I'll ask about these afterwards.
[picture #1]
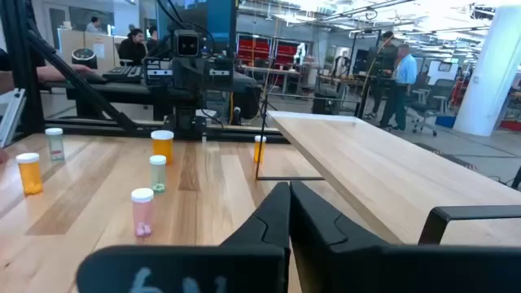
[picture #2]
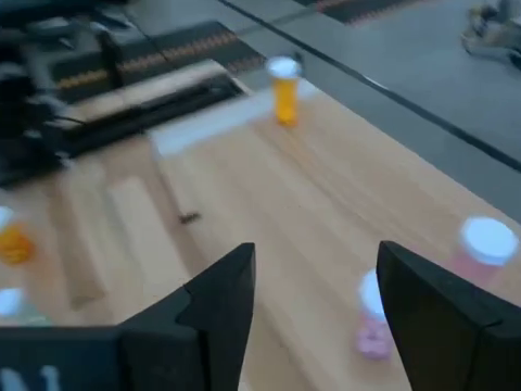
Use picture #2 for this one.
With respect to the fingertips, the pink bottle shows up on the right side of the frame.
